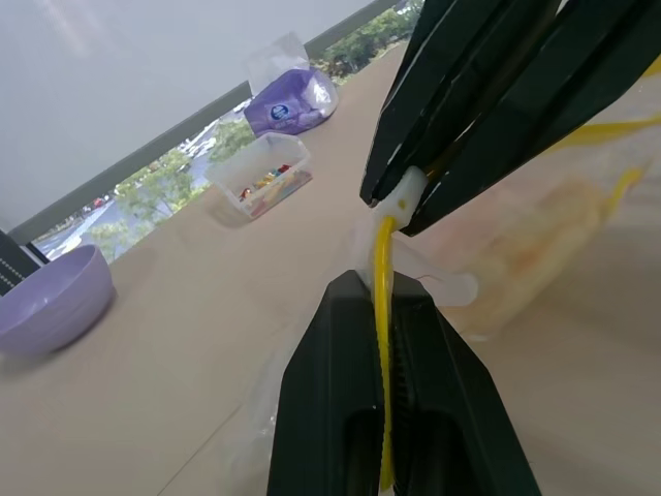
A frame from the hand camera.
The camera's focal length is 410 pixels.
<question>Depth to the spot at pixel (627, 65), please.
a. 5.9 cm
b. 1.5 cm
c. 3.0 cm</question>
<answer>a. 5.9 cm</answer>
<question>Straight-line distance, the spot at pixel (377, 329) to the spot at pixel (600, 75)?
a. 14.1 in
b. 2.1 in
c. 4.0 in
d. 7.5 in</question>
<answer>b. 2.1 in</answer>
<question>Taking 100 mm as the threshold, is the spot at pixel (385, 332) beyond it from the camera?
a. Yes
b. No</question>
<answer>b. No</answer>
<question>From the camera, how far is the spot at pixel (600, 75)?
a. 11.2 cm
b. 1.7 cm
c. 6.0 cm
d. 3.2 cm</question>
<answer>c. 6.0 cm</answer>
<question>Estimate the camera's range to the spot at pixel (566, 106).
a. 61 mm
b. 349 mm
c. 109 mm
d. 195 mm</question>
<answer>a. 61 mm</answer>
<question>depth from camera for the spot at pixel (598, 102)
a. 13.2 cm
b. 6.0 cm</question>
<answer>b. 6.0 cm</answer>
